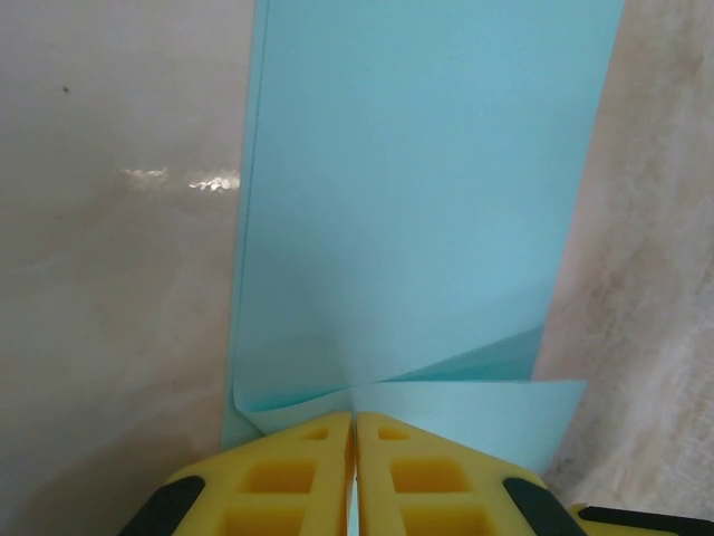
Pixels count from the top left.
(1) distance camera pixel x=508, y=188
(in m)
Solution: 0.107
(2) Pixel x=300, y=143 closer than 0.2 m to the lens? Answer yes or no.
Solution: yes
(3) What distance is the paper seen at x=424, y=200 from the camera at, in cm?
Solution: 9.2
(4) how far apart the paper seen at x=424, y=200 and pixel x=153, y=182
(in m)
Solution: 0.053
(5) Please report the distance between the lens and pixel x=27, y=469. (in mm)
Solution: 60
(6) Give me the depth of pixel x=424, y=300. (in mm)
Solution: 99
